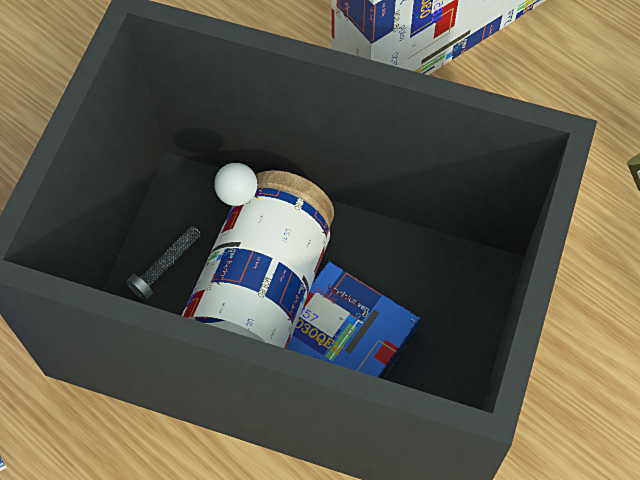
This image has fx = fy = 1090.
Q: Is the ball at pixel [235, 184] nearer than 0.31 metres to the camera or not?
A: No
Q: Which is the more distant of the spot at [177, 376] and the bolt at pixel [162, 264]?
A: The bolt at pixel [162, 264] is the more distant one.
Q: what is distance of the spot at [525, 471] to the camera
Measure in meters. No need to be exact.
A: Around 0.71 metres.
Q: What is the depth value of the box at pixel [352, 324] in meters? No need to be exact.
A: 0.73 metres.
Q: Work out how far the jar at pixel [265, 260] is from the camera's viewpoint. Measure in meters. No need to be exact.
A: The camera is 0.68 metres from the jar at pixel [265, 260].
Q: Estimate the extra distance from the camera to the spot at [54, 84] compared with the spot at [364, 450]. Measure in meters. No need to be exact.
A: It's 0.20 metres farther away.
